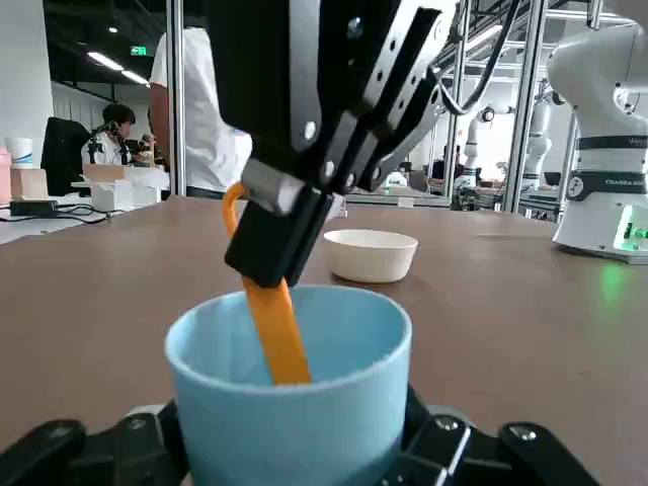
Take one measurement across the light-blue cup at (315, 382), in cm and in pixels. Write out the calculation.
True size: about 5.9 cm
Endpoints: (174, 382), (407, 382)
Size in the image = 407 - 174 = 233 px
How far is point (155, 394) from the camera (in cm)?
22.6
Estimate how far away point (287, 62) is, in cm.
9.9
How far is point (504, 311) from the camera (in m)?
0.395
